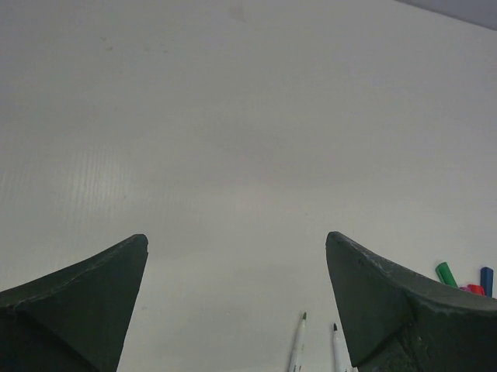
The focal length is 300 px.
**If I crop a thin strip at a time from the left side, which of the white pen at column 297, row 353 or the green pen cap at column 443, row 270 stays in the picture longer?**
The green pen cap

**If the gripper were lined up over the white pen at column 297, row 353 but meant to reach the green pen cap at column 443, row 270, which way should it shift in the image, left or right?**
Right

